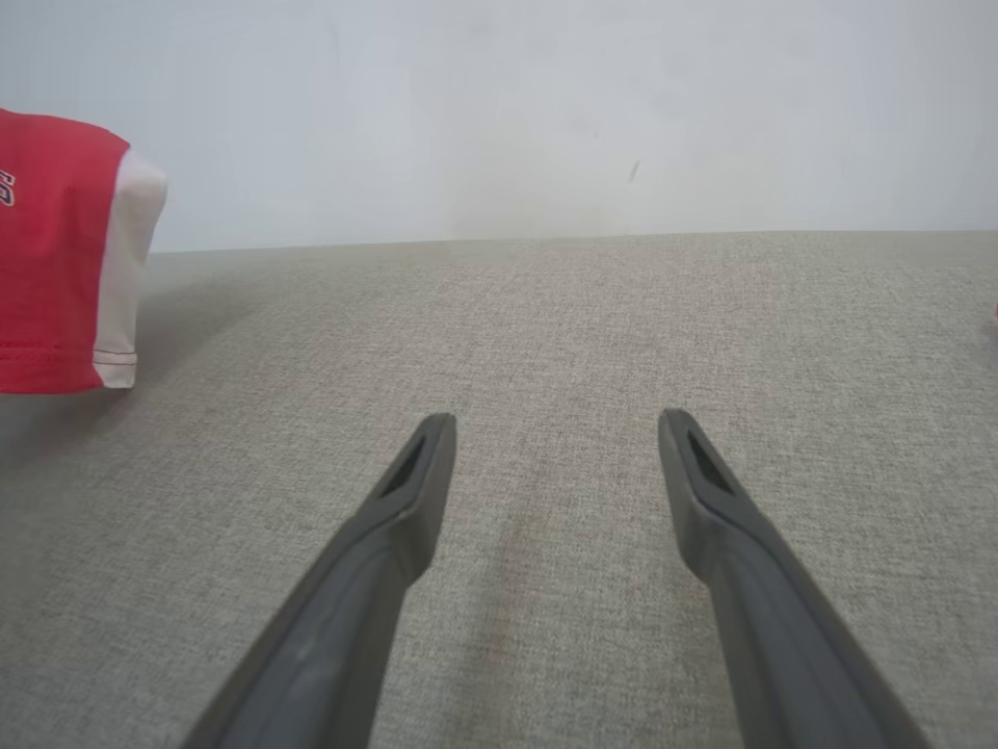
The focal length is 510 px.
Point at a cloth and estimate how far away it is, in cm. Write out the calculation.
Position in the image: (36, 196)
Edges: (37, 115), (37, 391)
Size in pixels = 391 − 115 = 276 px
Physical size ≈ 10.1 cm
Depth = focal length × physical size / size in pixels = 510 × 10.1 / 276 = 18.7 cm
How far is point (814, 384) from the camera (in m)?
0.180
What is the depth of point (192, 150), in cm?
53.0
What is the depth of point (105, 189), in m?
0.185
